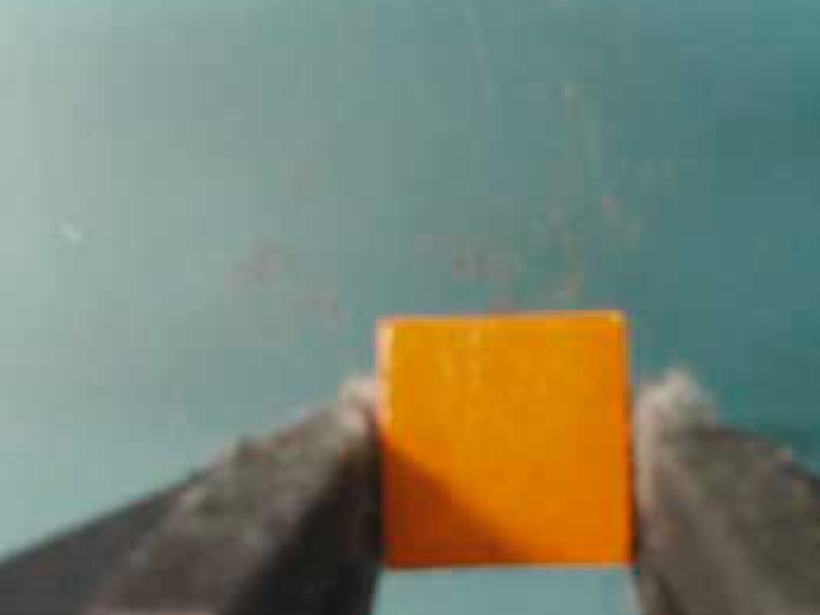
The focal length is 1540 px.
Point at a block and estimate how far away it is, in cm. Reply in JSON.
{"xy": [504, 441], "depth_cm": 14.5}
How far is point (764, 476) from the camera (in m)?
0.120
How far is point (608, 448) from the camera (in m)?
0.145
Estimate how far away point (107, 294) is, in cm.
21.3
